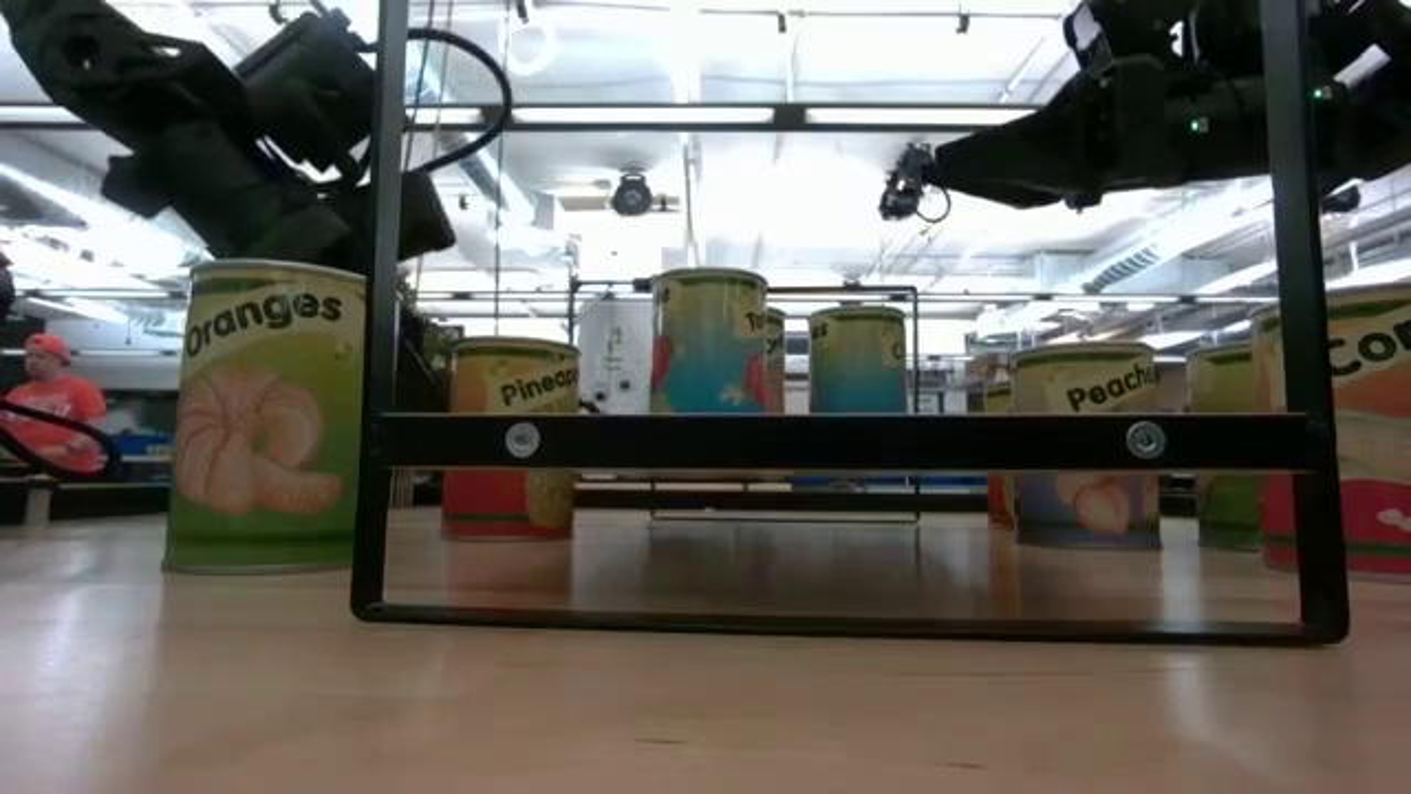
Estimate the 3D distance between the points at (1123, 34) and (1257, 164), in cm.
10.4
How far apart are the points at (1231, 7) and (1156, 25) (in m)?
0.052
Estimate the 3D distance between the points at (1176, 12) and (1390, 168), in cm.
16.6
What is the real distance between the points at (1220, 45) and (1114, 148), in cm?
14.9
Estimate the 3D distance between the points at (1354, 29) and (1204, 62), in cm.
6.7
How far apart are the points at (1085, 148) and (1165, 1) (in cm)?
8.9
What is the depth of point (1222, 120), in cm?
38.2
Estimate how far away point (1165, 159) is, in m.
0.335
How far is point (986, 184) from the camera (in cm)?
47.0
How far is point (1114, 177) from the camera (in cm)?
34.0
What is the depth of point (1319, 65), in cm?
38.0
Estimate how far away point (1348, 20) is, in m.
0.379
